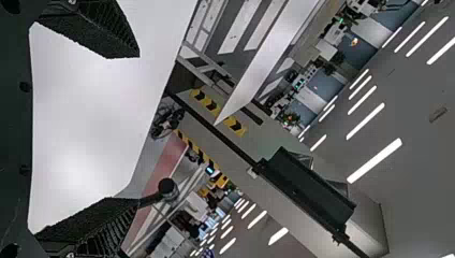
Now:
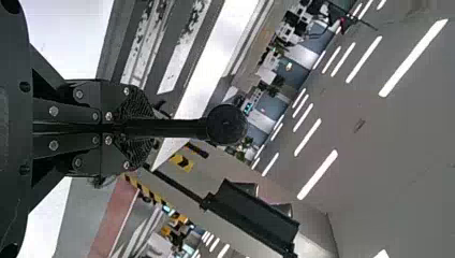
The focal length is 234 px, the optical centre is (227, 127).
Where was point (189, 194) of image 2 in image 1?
[243, 156]
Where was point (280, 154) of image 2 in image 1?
[328, 136]
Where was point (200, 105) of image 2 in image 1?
[269, 64]
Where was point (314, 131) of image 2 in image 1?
[374, 116]
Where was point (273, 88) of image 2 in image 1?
[330, 66]
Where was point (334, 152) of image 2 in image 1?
[397, 141]
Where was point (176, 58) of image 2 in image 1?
[241, 17]
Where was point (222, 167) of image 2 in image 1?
[275, 136]
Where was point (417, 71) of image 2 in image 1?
out of view
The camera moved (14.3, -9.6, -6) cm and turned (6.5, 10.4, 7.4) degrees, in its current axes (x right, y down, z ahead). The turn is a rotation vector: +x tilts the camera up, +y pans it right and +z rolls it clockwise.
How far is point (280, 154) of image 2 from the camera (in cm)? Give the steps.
In image 1: (328, 136)
Lens distortion: small
Without the rotation = (328, 136) rotated by (-6.5, -10.4, -7.4) degrees = (283, 152)
Shift in x = 283 - 280 = 3 px, too small to triangulate
Estimated depth ≈ 870.3 cm
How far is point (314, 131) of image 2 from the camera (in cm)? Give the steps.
In image 1: (374, 116)
Lens distortion: small
Without the rotation = (374, 116) rotated by (-6.5, -10.4, -7.4) degrees = (319, 128)
Shift in x = 319 - 314 = 5 px, too small to triangulate
Estimated depth ≈ 626.4 cm
